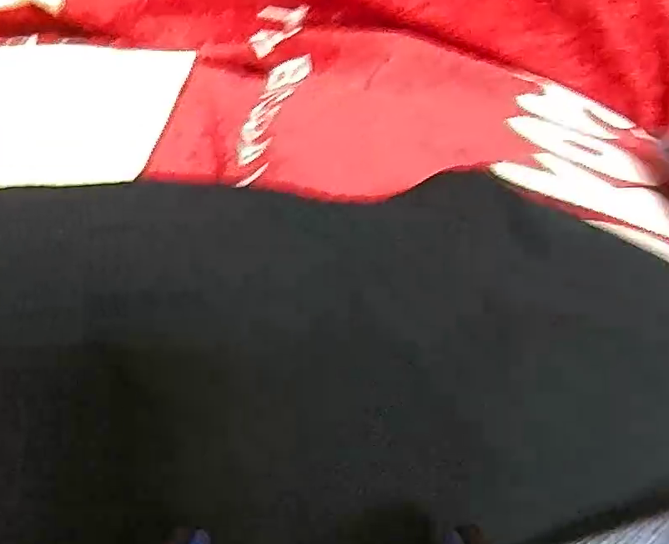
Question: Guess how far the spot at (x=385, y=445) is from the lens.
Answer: 15.8 centimeters.

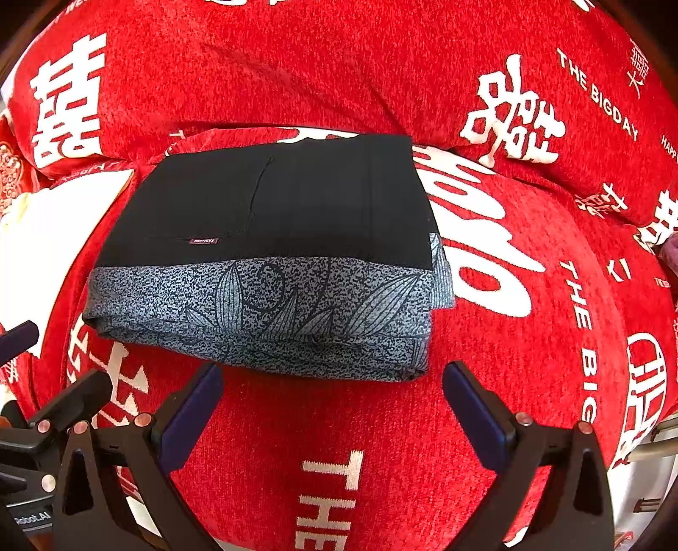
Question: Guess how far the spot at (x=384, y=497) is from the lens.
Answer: 13.4 centimeters.

